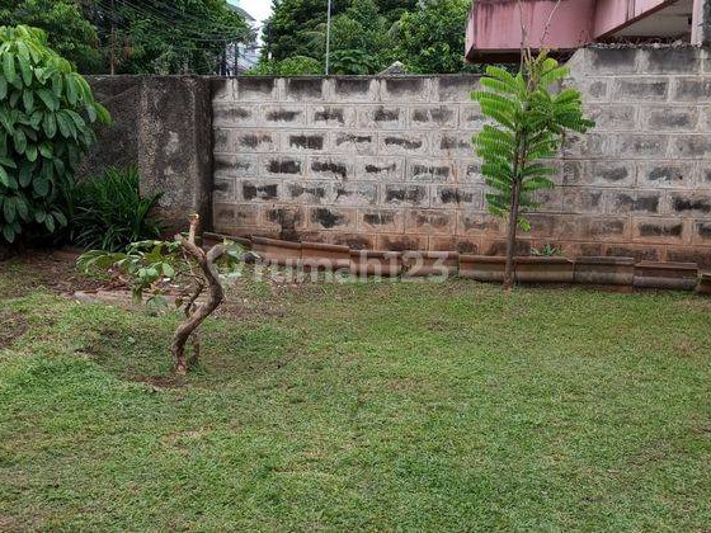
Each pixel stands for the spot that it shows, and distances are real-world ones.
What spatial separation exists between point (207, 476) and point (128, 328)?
194 cm

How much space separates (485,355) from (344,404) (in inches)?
43.0

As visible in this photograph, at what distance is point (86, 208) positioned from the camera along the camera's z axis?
6.66 metres

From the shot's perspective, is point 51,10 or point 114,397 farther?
point 51,10

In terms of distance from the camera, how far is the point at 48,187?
6132 mm

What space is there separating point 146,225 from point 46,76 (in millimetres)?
1384

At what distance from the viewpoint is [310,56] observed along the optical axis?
76.1ft

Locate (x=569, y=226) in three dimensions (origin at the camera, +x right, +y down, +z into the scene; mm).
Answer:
(1657, -310, 6296)

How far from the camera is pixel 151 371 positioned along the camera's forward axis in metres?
3.96

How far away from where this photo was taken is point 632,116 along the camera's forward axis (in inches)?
238

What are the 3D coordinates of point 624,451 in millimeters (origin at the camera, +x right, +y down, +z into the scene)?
(1052, 724, 3191)

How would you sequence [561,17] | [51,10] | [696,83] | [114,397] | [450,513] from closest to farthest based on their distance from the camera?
[450,513] → [114,397] → [696,83] → [561,17] → [51,10]

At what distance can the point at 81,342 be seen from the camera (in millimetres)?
4187

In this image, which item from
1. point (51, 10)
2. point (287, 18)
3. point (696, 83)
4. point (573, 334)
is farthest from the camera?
point (287, 18)

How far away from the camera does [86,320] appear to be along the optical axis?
178 inches

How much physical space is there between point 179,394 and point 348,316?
1752mm

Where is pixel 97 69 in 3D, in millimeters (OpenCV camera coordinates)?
(-6245, -4773, 19232)

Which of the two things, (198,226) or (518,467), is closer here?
(518,467)

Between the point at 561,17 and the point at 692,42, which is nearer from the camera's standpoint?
the point at 692,42

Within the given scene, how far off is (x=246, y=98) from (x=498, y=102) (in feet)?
7.35

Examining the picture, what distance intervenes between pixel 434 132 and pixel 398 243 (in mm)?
949

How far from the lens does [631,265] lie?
19.4 feet

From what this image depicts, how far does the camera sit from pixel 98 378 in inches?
147
